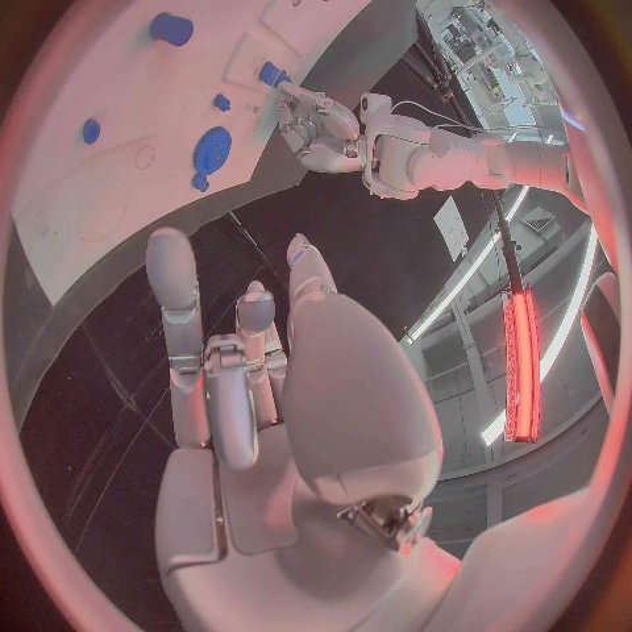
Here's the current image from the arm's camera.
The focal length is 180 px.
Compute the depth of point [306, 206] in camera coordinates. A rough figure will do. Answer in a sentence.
By my estimate, point [306, 206] is 95 cm from the camera.

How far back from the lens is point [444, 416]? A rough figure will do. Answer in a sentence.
The range from the camera to point [444, 416] is 199 cm.

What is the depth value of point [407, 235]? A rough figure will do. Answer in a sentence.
The camera's distance to point [407, 235] comes out to 95 cm.

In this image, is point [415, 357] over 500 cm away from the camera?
No

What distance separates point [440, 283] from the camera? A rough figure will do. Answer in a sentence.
Point [440, 283] is at a depth of 101 cm.

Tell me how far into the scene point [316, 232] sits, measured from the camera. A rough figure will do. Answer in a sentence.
The photo places point [316, 232] at a depth of 100 cm.

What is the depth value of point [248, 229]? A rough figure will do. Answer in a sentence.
Point [248, 229] sits 103 cm from the camera.

